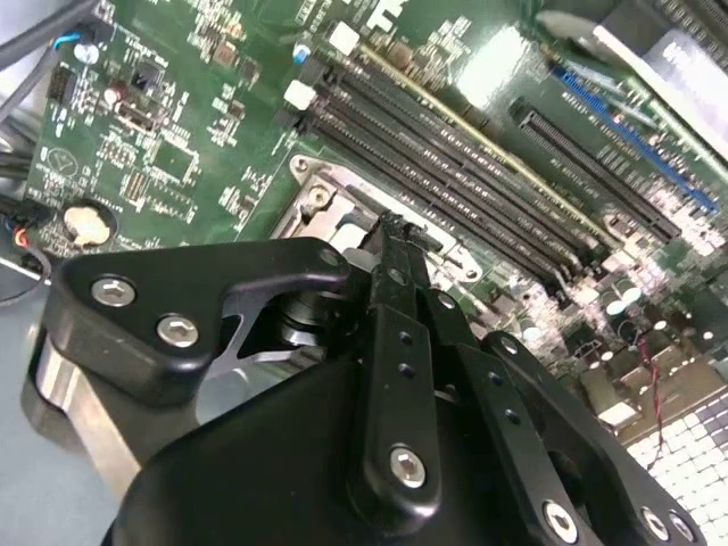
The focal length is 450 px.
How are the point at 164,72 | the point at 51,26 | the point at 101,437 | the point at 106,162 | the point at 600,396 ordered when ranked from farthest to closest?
the point at 600,396 → the point at 106,162 → the point at 164,72 → the point at 51,26 → the point at 101,437

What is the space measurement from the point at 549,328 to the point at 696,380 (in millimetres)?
70

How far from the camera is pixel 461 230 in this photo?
20.1cm

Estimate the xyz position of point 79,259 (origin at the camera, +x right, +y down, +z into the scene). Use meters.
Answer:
(-0.045, -0.002, 0.072)

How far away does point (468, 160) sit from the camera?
181 mm

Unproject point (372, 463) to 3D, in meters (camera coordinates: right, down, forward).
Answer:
(0.001, 0.026, 0.060)

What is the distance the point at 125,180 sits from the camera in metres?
0.194

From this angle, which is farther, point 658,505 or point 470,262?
point 470,262

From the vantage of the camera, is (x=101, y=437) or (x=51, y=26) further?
(x=51, y=26)

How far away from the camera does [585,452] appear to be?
0.301ft

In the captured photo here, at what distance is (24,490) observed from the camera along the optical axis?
11.77 inches

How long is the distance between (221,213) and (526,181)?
0.132 metres

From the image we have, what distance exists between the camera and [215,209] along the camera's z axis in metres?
0.201

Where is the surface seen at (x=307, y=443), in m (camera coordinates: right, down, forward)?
(-0.008, 0.026, 0.067)

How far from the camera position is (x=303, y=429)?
0.225 feet

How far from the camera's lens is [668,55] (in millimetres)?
97

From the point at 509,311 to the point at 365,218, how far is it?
0.286 feet

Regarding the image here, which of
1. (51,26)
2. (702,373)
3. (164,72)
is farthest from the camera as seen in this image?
(702,373)

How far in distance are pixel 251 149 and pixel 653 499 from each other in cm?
16.9

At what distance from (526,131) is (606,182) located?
4.1cm

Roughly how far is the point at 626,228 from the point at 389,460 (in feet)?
0.592

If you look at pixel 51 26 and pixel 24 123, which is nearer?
pixel 51 26

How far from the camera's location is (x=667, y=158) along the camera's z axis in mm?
175
